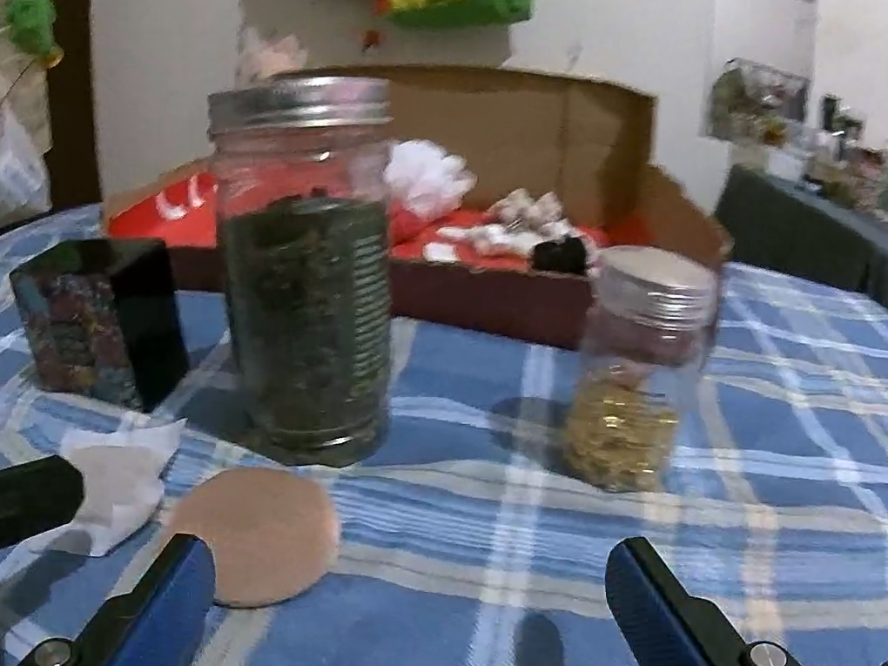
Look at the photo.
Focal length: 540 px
**Question:** Suppose a lens blur is added that grows stronger with distance from the camera. Which of the white tissue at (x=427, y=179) or the herb jar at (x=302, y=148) would be more blurred?
**Answer:** The white tissue

**Question:** If you kept only the pixel columns with index below width / 2, would the herb jar still be visible?
**Answer:** Yes

**Question:** Of two statements, 'the herb jar is left of the centre' and 'the herb jar is right of the centre', which is false, the first or the second?
**Answer:** The second

**Question:** Does the herb jar fail to be farther from the camera than the white tissue?
**Answer:** Yes

